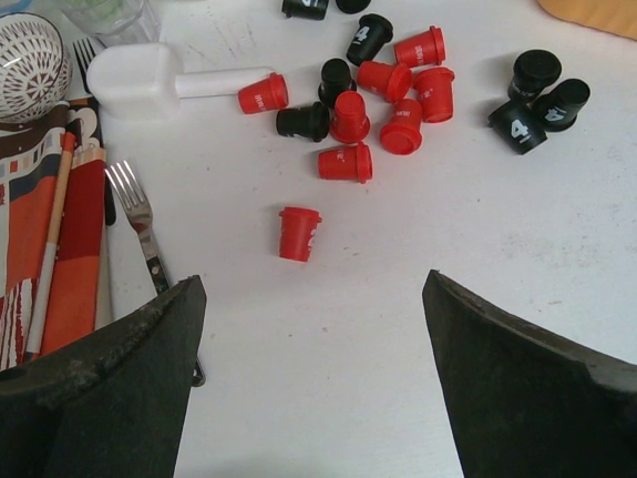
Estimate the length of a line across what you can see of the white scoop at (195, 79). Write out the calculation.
Physical size ≈ 17.2 cm
Edge pixels: (89, 85), (267, 76)
Size in the image = sqrt((267 - 89)^2 + (85 - 76)^2) = 178 px
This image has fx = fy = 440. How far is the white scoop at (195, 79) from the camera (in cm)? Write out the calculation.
Depth = focal length * physical size / size in the image = 440 * 17.2 / 178 = 42.5 cm
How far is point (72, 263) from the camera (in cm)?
37.7
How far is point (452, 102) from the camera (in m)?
0.382
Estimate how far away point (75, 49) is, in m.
0.467
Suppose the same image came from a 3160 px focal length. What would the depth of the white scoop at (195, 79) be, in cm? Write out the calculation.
Depth = focal length * physical size / size in the image = 3160 * 17.2 / 178 = 305.3 cm
